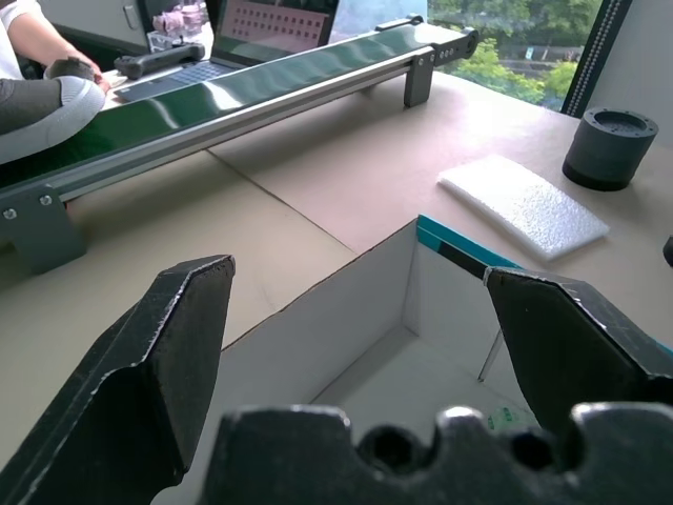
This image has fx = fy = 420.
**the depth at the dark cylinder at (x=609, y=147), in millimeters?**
Approximately 396 mm

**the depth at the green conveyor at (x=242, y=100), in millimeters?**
Approximately 408 mm

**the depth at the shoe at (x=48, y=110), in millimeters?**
Approximately 311 mm

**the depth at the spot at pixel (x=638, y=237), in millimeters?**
Approximately 356 mm

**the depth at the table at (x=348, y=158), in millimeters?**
Approximately 465 mm

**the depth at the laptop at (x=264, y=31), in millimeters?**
Approximately 823 mm

